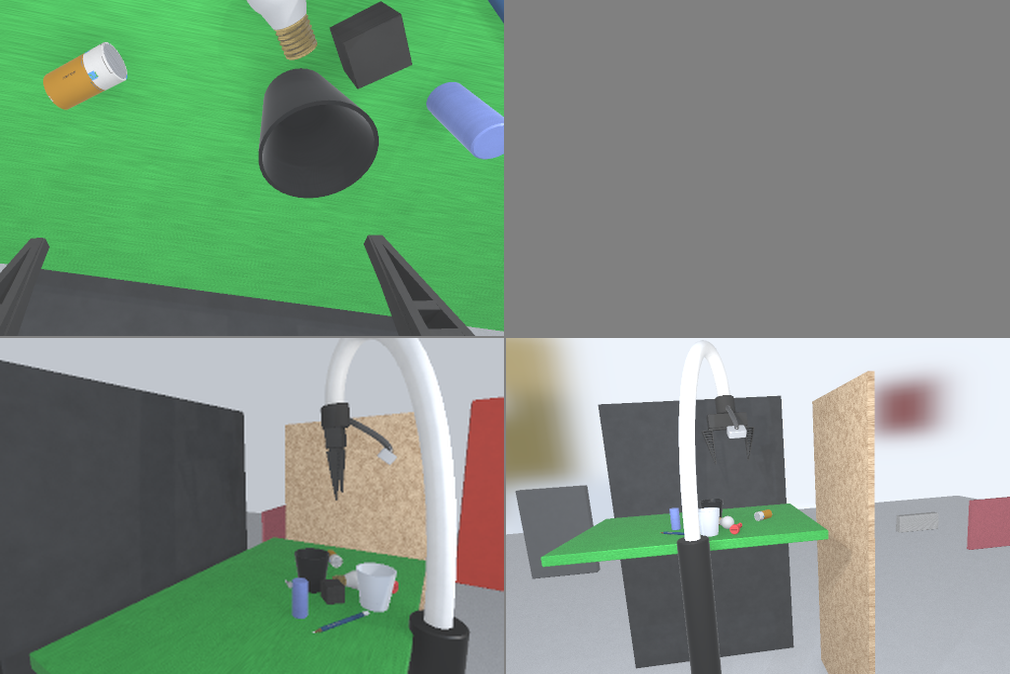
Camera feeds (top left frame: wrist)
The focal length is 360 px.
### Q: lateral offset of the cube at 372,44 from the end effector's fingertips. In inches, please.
Right: 4.7 inches.

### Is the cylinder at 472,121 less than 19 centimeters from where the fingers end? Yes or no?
No.

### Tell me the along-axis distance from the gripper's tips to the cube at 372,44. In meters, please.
0.174 meters.

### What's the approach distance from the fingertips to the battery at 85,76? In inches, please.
7.3 inches.

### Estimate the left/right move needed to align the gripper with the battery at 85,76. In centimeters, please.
Left: 9.4 centimeters.

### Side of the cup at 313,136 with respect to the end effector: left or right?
Right.

